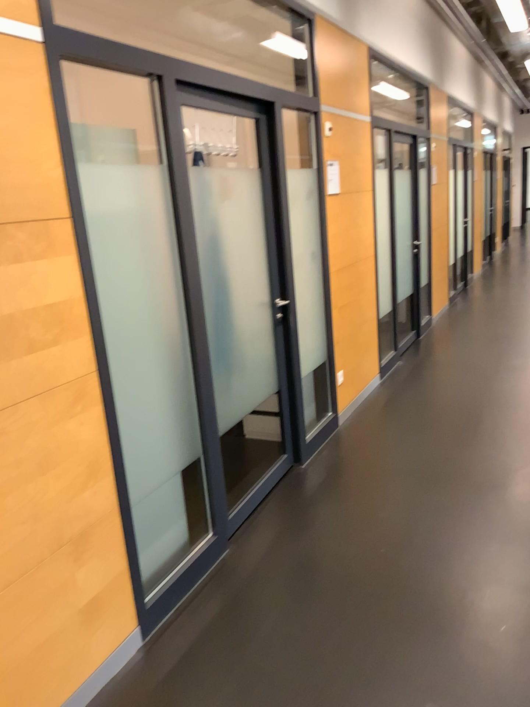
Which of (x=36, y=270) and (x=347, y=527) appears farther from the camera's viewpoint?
(x=347, y=527)

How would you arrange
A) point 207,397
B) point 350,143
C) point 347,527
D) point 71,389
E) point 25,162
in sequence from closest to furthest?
point 25,162 → point 71,389 → point 207,397 → point 347,527 → point 350,143

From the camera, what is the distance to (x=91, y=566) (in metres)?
1.98

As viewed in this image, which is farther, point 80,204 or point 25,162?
point 80,204

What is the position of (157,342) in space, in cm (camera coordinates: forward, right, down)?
(239, -43, -1)

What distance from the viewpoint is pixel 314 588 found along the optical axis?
95.5 inches

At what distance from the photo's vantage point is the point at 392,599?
91.3 inches

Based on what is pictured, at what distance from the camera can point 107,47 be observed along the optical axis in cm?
196

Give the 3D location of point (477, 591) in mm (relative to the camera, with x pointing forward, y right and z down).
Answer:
(2316, 844, 968)

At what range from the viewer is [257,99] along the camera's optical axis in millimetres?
2906

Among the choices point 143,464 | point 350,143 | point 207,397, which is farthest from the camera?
point 350,143

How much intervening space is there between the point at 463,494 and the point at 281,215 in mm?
1784

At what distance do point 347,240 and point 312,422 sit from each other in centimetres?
139

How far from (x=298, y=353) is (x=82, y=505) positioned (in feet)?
6.07

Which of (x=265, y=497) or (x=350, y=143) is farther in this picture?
(x=350, y=143)

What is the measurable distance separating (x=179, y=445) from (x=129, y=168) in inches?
45.5

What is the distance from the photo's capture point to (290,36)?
4133 mm

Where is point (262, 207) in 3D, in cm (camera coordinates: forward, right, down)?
(316, -1, -75)

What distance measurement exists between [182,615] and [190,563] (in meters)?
0.26

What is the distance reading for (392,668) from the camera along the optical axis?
78.7 inches

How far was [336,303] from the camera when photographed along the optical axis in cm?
430

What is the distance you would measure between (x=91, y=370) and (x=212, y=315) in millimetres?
893

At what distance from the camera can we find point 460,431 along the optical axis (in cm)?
386
